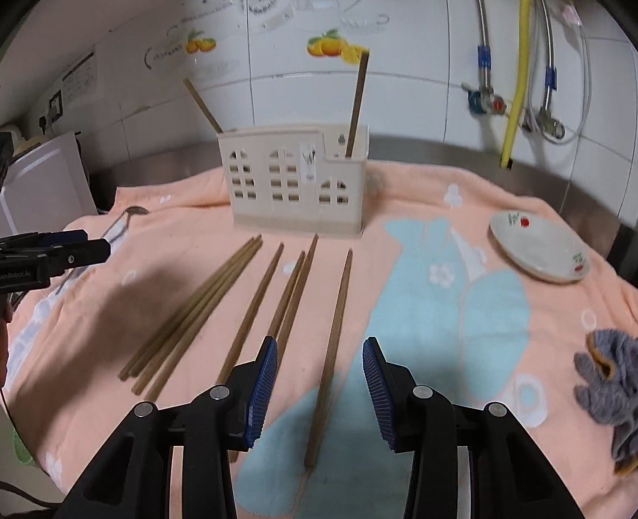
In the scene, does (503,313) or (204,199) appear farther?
(204,199)

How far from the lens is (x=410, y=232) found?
35.5 centimetres

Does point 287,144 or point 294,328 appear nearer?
point 294,328

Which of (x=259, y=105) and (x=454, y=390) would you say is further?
(x=259, y=105)

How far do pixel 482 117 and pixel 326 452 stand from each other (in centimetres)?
50.7

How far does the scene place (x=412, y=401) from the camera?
0.07m

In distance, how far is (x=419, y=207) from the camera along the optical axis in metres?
0.41

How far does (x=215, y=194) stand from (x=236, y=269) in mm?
201

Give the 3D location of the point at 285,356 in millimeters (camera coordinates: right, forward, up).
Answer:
(-27, 199, -78)

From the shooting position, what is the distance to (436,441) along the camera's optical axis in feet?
0.17

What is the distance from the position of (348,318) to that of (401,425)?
0.551 ft

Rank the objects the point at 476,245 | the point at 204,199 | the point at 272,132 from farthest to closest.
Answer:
the point at 204,199 > the point at 476,245 > the point at 272,132

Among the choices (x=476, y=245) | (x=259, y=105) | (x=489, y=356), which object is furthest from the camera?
(x=259, y=105)

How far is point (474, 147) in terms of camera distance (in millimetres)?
373

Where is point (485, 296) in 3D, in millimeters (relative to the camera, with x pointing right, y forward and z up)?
(185, 244, -38)

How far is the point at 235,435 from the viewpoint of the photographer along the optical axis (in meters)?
0.06

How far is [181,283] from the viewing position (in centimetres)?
27.4

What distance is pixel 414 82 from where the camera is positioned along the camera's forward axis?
331 mm

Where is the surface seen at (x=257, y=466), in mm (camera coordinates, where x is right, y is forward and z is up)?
(-40, 126, -132)

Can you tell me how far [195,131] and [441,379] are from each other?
540 mm

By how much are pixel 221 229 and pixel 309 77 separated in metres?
0.28

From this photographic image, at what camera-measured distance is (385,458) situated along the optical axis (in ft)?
0.42

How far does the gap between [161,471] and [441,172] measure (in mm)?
469
